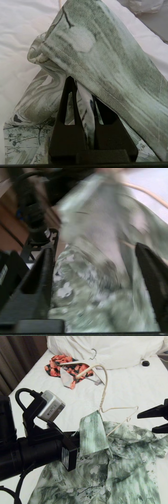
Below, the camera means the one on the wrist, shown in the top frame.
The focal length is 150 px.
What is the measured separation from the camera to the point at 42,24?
1.361ft

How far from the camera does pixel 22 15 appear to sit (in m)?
0.42

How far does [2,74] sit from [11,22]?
0.16 m

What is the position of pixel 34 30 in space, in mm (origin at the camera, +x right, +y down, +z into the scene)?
(-134, -146, 400)

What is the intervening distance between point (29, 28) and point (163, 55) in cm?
41.1

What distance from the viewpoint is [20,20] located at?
40.5 cm

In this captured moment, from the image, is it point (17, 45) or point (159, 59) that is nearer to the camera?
point (17, 45)

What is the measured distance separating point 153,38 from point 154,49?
5.9 cm

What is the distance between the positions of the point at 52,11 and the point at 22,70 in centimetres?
21.7

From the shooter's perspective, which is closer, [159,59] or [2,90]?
[2,90]

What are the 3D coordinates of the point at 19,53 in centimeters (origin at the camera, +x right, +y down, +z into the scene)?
(-16.0, -7.5, 36.0)

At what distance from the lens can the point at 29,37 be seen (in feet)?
1.27

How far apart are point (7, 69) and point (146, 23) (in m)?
0.89

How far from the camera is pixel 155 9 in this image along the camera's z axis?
872 mm

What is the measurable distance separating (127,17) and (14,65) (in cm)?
41.0

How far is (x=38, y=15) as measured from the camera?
0.43m

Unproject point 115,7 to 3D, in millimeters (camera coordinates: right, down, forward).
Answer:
(108, -269, 547)

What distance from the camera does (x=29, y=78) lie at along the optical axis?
338 mm

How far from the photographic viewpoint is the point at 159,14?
2.897 ft

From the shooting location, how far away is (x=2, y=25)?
0.39 meters
